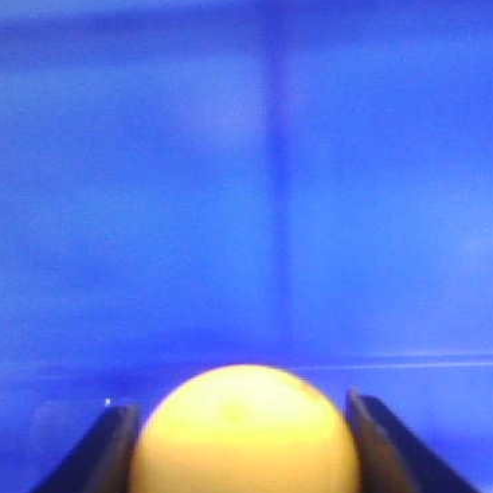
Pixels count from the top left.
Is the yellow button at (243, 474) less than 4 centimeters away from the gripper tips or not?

Yes.

